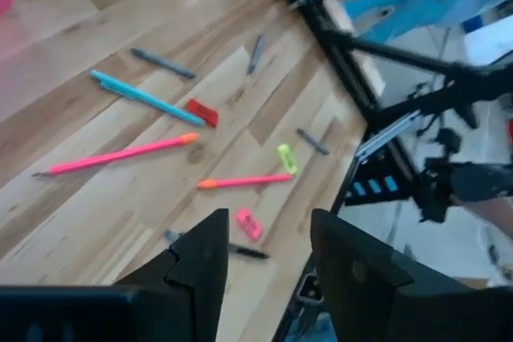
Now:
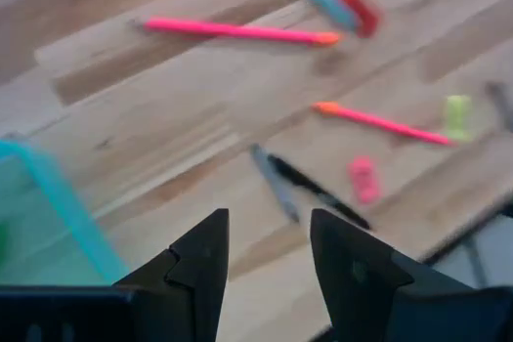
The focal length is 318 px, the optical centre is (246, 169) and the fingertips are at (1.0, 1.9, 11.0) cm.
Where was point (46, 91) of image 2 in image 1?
out of view
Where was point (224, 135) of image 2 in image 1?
[141, 232]
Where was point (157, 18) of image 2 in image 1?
[56, 165]
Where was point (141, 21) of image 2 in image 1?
[42, 172]
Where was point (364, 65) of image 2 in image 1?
[219, 147]
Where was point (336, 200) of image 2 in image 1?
[237, 247]
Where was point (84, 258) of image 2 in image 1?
out of view
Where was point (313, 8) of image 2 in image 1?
[171, 120]
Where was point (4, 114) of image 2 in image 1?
out of view
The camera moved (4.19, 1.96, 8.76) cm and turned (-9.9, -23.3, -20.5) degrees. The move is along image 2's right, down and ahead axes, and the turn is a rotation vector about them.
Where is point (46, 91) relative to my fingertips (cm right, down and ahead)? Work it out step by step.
Same point in image 1: out of view, so can't triangulate
Estimated depth ≈ 23.6 cm
Right of the camera ≈ -15.0 cm
Down from the camera ≈ -5.9 cm
Offset = (right, down, depth) - fingertips = (-15.0, -5.9, 23.6) - (1.0, 1.9, 11.0) = (-16.0, -7.8, 12.6) cm
Between the fingers? no
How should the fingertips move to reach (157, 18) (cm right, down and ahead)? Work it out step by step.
Same point in image 1: (56, 165)
Lens distortion: small
Without the rotation = (56, 165) rotated by (9.9, 23.3, 20.5) degrees = (219, 76)
Shift in x = 219 - 157 = 62 px
Pixels from centre = 219 - 246 = -27 px
Depth = (focal length * move right - pixels from centre * move ahead) / shift = (318 * 4.19 - (-27) * 8.76) / 62 = (1332.42 - (-236.52)) / 62 = 1568.94 / 62 = 25.3 cm
Right of the camera ≈ -7.1 cm
Down from the camera ≈ -12.2 cm
Offset = (right, down, depth) - fingertips = (-7.1, -12.2, 25.3) - (1.0, 1.9, 11.0) = (-8.1, -14.1, 14.3) cm
Between the fingers? no
